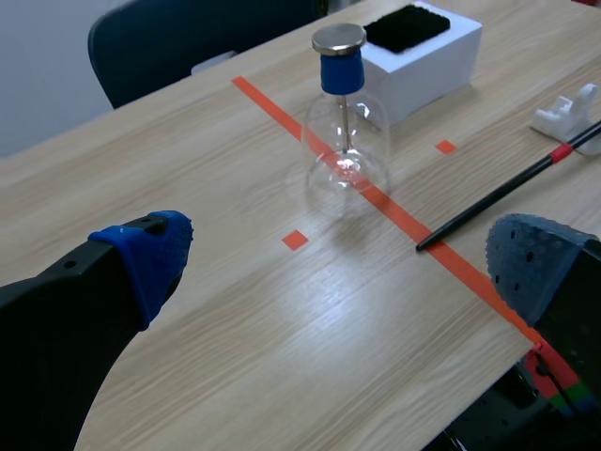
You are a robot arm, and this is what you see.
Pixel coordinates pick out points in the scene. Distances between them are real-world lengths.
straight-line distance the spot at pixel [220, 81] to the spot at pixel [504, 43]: 18 inches.
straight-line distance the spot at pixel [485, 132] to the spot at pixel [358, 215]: 8 inches.
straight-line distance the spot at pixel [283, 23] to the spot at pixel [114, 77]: 14 inches.
